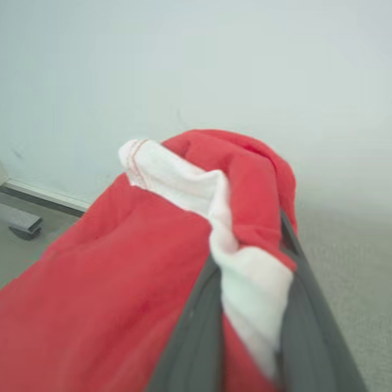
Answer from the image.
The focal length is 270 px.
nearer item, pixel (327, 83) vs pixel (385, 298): Pixel (385, 298).
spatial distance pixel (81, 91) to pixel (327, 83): 38.2 cm.
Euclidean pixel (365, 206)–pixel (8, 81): 64.4 cm.
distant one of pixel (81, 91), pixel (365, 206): Pixel (81, 91).
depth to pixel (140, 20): 36.1 cm.
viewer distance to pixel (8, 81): 53.1 cm.
